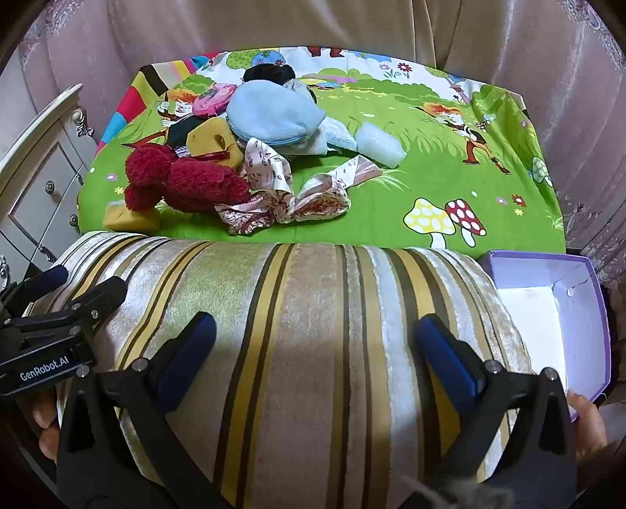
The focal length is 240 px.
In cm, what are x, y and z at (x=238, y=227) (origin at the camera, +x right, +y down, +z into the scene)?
(-7.6, -1.5, 22.6)

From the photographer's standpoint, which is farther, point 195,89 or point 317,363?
point 195,89

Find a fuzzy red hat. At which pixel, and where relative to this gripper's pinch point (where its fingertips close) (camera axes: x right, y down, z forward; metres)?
[187, 179], offset (-0.108, -0.089, 0.046)

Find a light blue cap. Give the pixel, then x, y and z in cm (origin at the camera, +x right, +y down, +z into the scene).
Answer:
[274, 114], at (-4.6, -13.8, 22.9)

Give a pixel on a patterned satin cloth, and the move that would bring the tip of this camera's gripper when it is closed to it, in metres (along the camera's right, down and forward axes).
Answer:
(282, 200), offset (-0.035, -0.078, 0.100)

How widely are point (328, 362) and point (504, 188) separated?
38.7 centimetres

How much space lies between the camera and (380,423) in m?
0.072

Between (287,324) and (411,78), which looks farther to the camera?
(411,78)

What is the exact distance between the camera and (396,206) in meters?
0.260

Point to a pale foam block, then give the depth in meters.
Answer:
(379, 145), 0.273 meters

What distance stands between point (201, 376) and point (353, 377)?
0.066 m

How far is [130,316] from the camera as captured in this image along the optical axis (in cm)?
10.5

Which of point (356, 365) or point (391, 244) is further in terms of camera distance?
point (391, 244)

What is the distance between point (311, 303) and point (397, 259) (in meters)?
0.066

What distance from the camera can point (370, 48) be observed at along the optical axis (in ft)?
1.670

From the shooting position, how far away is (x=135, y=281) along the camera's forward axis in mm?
125

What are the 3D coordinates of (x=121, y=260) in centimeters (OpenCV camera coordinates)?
(-14.7, 1.3, 13.7)

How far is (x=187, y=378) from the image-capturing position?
74 mm

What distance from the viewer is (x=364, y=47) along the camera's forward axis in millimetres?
509

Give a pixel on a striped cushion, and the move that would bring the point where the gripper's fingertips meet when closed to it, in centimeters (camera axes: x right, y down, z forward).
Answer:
(305,352), offset (-0.6, 1.0, -3.3)

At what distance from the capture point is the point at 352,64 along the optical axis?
53.3 cm

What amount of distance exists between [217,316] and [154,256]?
81 millimetres
